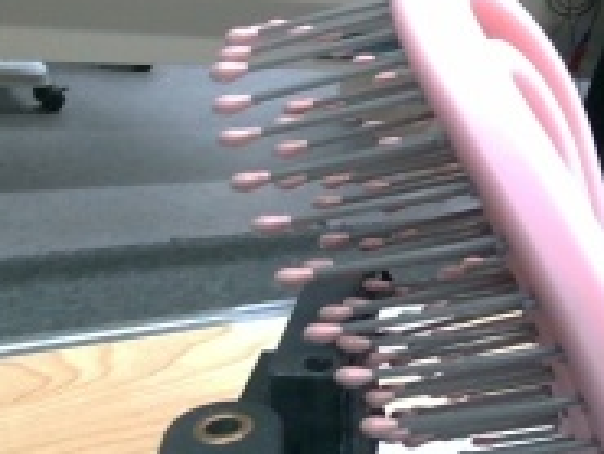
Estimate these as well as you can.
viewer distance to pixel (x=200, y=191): 1.60 m.
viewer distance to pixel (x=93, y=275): 1.33 m.
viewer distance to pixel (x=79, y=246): 1.39 m.
